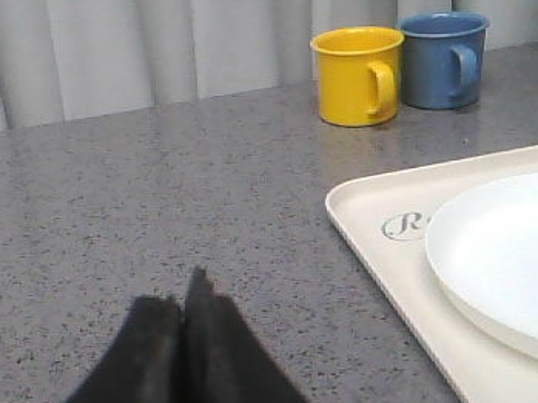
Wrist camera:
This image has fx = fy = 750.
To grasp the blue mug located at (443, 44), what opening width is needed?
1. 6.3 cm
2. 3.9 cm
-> 1.
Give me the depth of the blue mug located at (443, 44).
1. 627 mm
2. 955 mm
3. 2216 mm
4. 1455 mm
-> 1.
